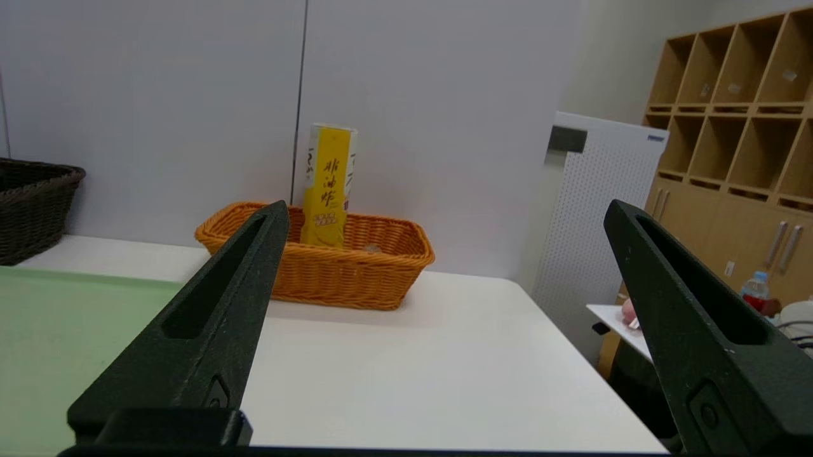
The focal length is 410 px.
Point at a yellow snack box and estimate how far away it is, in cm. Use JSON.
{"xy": [331, 143], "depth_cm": 51.7}
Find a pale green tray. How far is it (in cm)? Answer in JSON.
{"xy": [74, 315], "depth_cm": 41.9}
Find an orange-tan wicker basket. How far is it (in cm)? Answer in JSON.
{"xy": [345, 277], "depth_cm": 51.2}
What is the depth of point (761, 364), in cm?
6.7
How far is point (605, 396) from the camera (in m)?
0.432
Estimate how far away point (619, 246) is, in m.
0.109
